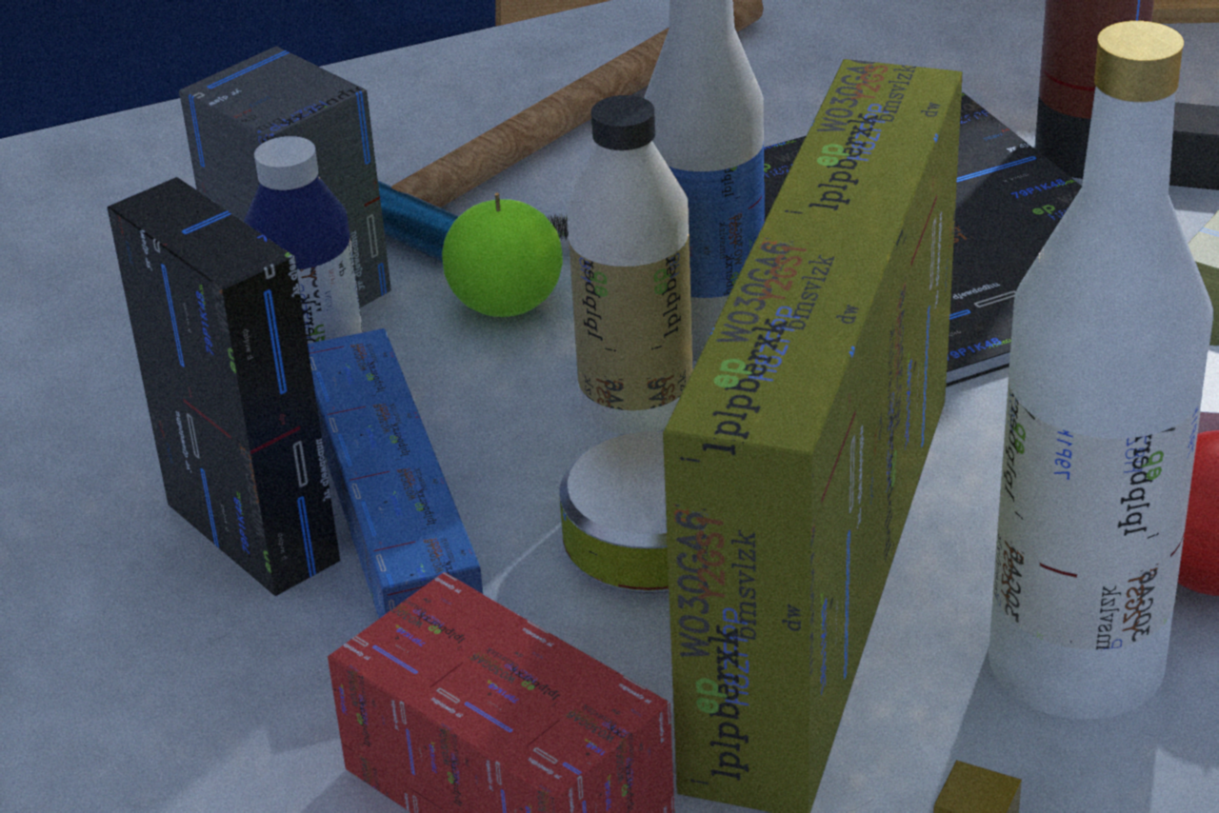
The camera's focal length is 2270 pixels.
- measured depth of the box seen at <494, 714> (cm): 88.8
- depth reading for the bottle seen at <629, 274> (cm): 108.3
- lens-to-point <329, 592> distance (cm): 105.3
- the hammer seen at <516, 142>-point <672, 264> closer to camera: point <672, 264>
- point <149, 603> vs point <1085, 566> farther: point <149, 603>
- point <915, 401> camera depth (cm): 104.7
